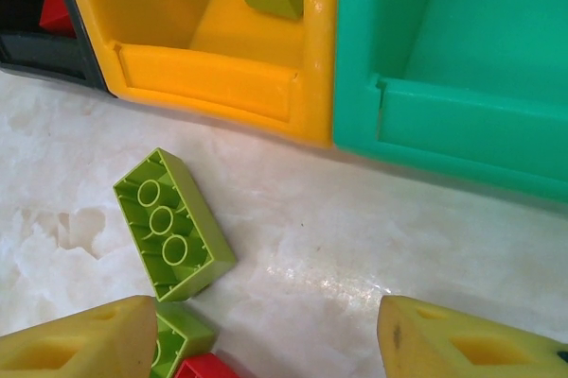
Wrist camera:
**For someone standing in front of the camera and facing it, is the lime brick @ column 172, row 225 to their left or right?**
Right

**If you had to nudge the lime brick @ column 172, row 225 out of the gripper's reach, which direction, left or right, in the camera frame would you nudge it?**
Left

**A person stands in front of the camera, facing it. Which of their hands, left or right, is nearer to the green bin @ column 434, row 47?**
Left

